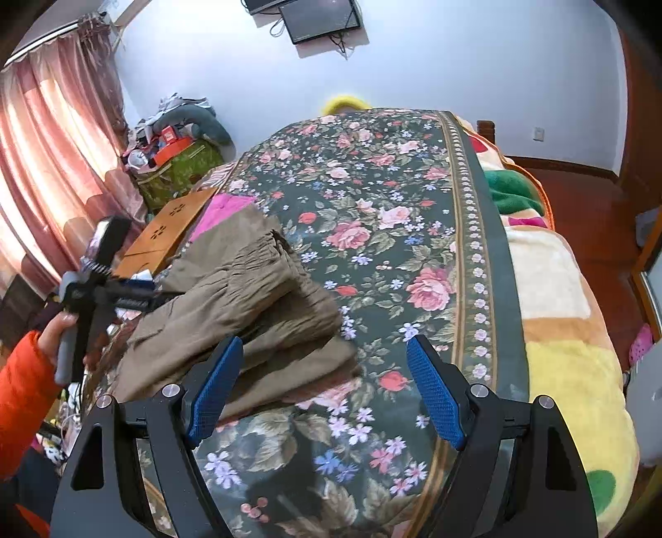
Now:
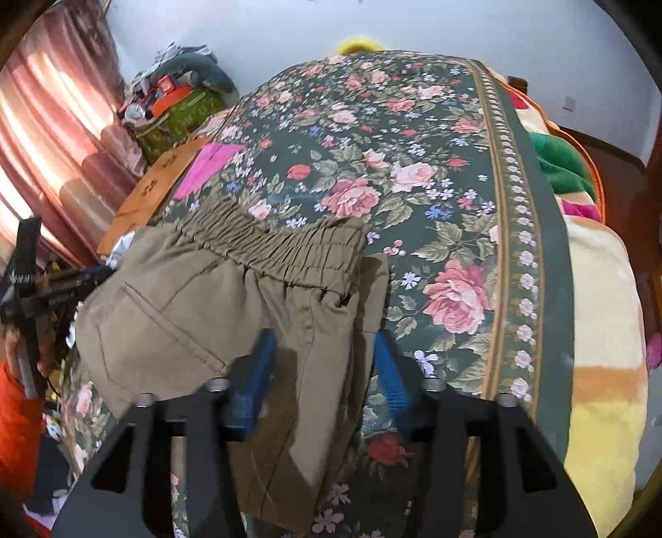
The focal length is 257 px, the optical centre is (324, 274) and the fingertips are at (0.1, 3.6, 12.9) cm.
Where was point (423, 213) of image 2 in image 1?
[403, 242]
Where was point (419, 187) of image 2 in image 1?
[399, 224]
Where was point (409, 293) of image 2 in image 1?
[396, 291]
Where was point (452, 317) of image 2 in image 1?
[427, 301]
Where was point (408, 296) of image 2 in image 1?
[396, 293]
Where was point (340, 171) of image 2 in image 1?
[339, 217]
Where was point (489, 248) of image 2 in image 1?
[449, 256]
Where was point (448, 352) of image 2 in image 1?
[427, 321]
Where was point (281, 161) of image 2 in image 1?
[292, 209]
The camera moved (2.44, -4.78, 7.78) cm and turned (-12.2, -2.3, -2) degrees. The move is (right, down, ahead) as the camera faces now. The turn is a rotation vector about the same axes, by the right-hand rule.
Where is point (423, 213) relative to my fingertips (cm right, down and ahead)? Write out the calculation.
In image 1: (403, 242)
Lens distortion: too large to triangulate
Estimated depth ≈ 22.3 cm
Right of the camera ≈ 9.3 cm
Down from the camera ≈ -5.7 cm
Offset = (right, down, depth) - fingertips = (9.3, -5.7, 22.3) - (0.1, 3.6, 12.9) = (9.2, -9.3, 9.4) cm
Between the fingers? no
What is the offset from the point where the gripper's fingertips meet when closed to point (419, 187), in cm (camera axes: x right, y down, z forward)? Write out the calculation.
In image 1: (399, 224)
Lens distortion: too large to triangulate
Estimated depth ≈ 24.6 cm
Right of the camera ≈ 10.0 cm
Down from the camera ≈ -9.1 cm
Offset = (right, down, depth) - fingertips = (10.0, -9.1, 24.6) - (0.1, 3.6, 12.9) = (9.9, -12.7, 11.7) cm
Between the fingers? no
